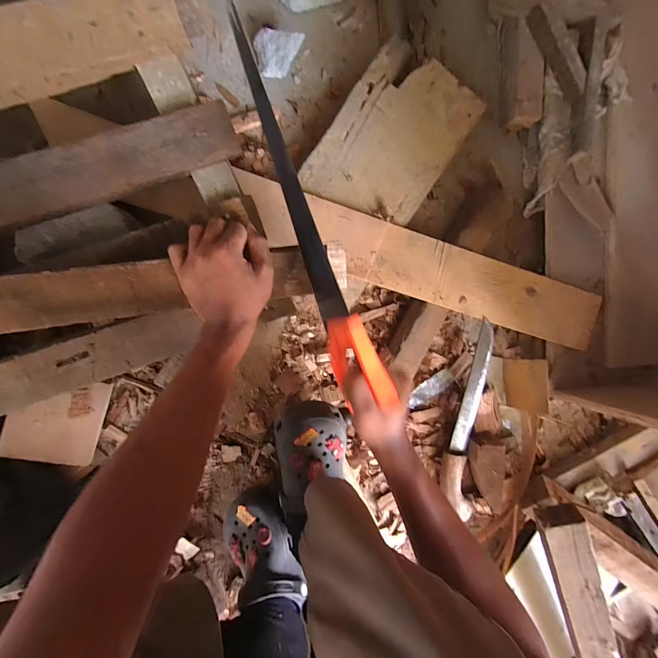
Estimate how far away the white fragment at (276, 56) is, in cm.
47.6
